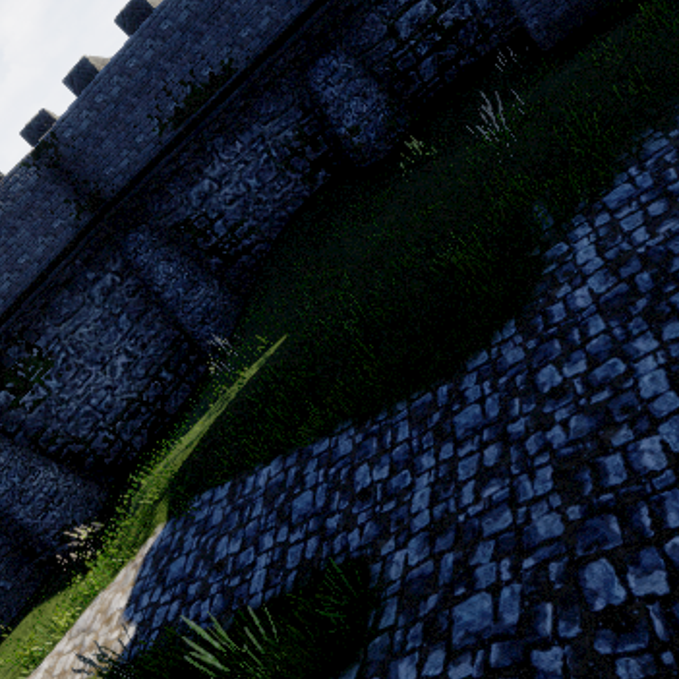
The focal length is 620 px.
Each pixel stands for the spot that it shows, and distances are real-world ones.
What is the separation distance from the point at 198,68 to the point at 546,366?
14160 mm

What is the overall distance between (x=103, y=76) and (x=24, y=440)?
1147 cm

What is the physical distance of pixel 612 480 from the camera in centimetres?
545

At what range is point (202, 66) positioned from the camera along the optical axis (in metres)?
17.2

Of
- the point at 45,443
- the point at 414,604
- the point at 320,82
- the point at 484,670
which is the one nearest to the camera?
the point at 484,670

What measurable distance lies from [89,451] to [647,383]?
62.2 ft

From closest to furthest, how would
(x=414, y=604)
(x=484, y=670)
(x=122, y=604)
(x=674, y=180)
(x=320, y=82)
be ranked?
(x=484, y=670) < (x=414, y=604) < (x=674, y=180) < (x=122, y=604) < (x=320, y=82)

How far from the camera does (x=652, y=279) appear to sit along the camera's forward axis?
707 centimetres

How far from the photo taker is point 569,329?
24.5 ft

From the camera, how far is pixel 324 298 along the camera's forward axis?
540 inches

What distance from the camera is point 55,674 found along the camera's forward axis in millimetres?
10423

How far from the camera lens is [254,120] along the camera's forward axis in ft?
60.0

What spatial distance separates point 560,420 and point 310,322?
7.48m

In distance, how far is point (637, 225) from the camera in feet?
26.2

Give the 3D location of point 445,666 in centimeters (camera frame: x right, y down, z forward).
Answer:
(84, 260, 490)

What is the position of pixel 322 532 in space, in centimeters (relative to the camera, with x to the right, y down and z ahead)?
(-24, 254, 809)

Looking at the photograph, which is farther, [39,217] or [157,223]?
[157,223]

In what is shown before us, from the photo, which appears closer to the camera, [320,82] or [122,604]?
[122,604]

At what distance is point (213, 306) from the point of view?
2071 centimetres

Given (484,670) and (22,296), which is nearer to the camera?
(484,670)

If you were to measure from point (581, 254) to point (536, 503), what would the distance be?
392cm

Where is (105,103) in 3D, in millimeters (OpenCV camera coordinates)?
(-6824, -6843, 17904)

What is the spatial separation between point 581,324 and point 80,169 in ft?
55.2
